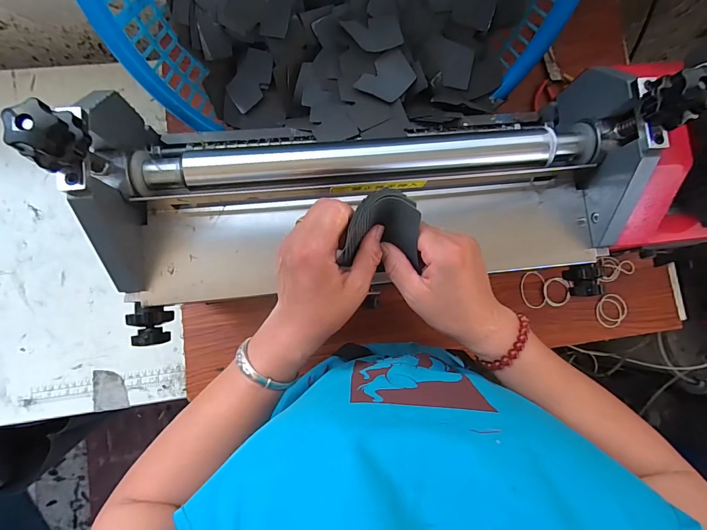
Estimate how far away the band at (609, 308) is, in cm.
62.7
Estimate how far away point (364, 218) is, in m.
0.284
